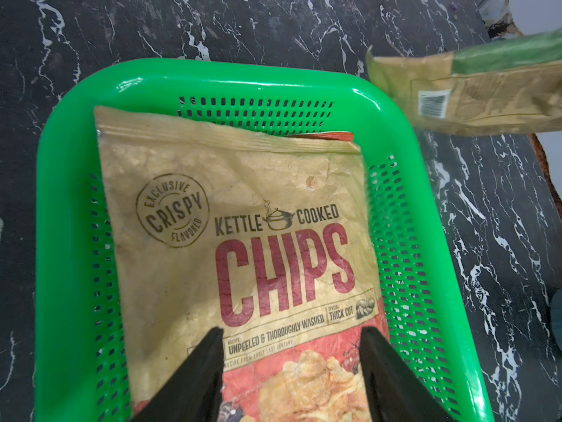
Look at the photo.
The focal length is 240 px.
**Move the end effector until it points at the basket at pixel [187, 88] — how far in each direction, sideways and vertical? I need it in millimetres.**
left by 76 and up by 82

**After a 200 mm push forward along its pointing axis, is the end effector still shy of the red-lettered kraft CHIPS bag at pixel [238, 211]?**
No.

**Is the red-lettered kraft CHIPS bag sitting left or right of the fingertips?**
left

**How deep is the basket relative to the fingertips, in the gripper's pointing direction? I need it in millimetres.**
121

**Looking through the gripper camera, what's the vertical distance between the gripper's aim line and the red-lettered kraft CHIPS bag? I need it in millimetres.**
up by 7

